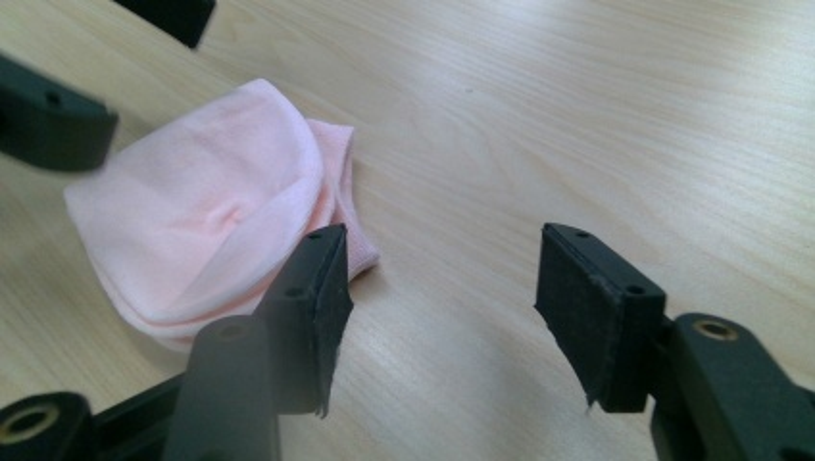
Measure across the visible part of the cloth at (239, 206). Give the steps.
True size ≈ 8.9 cm
Edge pixels: (97, 272), (349, 157)
Apparent size = √((349 - 97)² + (272 - 157)²) = 277 px
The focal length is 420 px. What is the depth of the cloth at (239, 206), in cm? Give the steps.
Distance = focal length × true size / apparent size = 420 × 8.9 / 277 = 13.5 cm
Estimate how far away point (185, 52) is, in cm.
23.4
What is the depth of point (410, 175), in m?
0.17
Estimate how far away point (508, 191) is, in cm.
16.4
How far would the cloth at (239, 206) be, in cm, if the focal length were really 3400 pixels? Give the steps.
Distance = focal length × true size / apparent size = 3400 × 8.9 / 277 = 109.2 cm
